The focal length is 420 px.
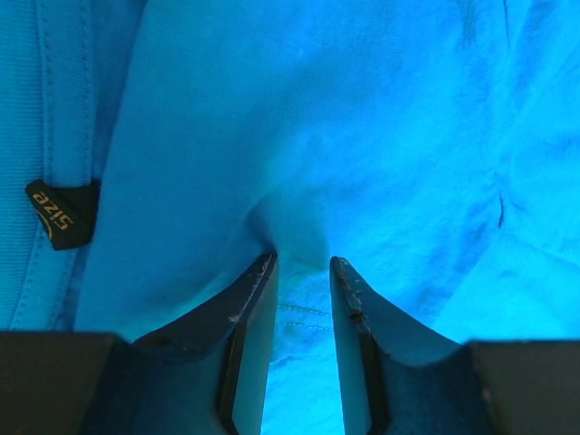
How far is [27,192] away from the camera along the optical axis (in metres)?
0.10

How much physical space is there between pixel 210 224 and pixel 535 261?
223 mm

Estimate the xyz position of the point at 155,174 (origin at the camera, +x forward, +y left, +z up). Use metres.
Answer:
(0.115, 0.036, 0.012)

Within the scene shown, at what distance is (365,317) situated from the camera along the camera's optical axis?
9.0 centimetres

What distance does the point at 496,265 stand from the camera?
0.23m

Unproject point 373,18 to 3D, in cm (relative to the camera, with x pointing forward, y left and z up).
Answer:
(12.4, -2.5, 5.9)

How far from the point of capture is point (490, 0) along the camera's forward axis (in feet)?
0.45

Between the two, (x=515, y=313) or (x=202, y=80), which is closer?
(x=202, y=80)

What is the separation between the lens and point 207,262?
0.13 m

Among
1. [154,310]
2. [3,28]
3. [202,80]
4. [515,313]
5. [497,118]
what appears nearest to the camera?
[3,28]

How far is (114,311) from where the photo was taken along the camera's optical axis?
12.5 cm

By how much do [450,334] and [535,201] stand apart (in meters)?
0.09

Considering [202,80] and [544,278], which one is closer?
[202,80]

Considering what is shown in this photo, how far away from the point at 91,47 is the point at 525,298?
0.943ft

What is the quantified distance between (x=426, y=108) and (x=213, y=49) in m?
0.08

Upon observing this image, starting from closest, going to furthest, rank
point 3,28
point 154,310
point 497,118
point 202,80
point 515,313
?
point 3,28 → point 202,80 → point 154,310 → point 497,118 → point 515,313

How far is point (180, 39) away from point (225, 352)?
75 mm

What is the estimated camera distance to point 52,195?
0.335 feet

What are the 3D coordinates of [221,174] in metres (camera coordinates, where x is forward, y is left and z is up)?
(0.123, 0.020, 0.012)

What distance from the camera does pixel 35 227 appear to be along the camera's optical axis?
0.11 metres

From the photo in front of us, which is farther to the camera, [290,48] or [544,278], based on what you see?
[544,278]

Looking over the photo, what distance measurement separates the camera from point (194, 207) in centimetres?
12.4

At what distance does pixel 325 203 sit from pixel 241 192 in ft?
0.11
